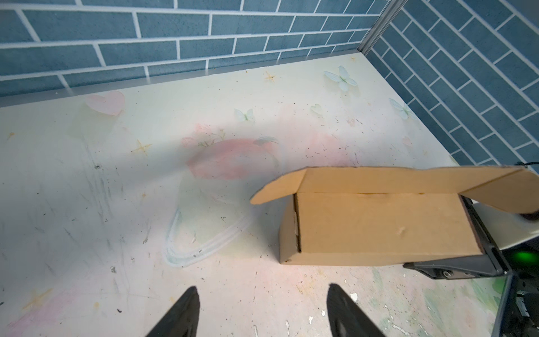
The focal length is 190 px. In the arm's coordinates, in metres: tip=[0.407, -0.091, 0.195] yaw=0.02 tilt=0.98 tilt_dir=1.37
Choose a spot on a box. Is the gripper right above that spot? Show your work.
Box: at (362, 215)
Going straight down, the gripper lands at: (216, 292)
Gap right in the picture ≈ 0.127 m
Gap up in the picture ≈ 0.063 m
Picture right, in the arm's axes = (cos(yaw), sin(yaw)) = (cos(0.02), sin(0.02)) = (1.000, 0.020)
Picture up, in the arm's axes = (-sin(yaw), cos(yaw)) = (-0.020, 1.000)
Move = gap right · picture right + gap up · picture up = 0.127 · (1.000, 0.020) + 0.063 · (-0.020, 1.000) = (0.126, 0.066) m
New position = tip + move = (0.407, -0.091) + (0.126, 0.066) = (0.533, -0.025) m
Length of the move = √(0.126² + 0.066²) = 0.142 m
Lined up (within 0.02 m)? 0.142 ≥ 0.02, so no
